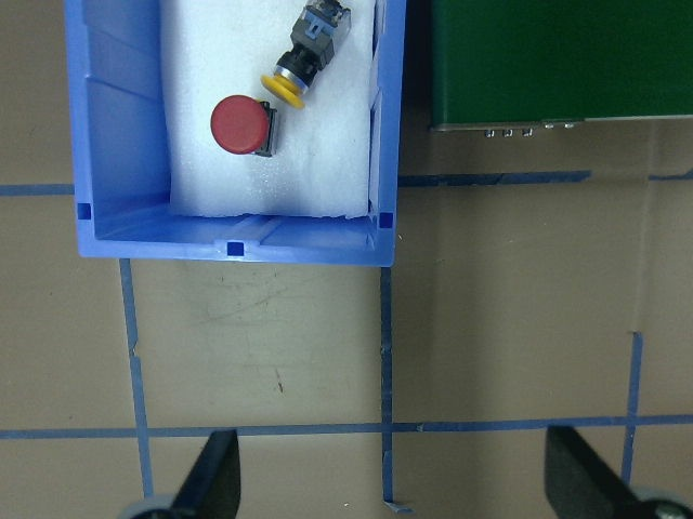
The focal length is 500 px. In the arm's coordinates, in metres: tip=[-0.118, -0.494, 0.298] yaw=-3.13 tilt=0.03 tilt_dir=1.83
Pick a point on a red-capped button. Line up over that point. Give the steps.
Red-capped button: pixel (239, 118)
Going straight down, the gripper lands at: (362, 275)
Offset right in the picture ≈ -0.082 m
Offset up in the picture ≈ 0.128 m
Picture right, in the arm's axes = (cos(yaw), sin(yaw)) = (cos(-3.13), sin(-3.13)) = (-1.000, -0.012)
Picture up, in the arm's axes = (-sin(yaw), cos(yaw)) = (0.012, -1.000)
Move = offset right × picture right + offset up × picture up = -0.082 × (-1.000, -0.012) + 0.128 × (0.012, -1.000) = (0.084, -0.127) m
Goal = tip + move = (-0.118, -0.494) + (0.084, -0.127) = (-0.034, -0.621) m
Length of the move = √(0.084² + (-0.127)²) = 0.152 m
Lined up before moving (within 0.02 m)? 0.152 ≥ 0.02, so no
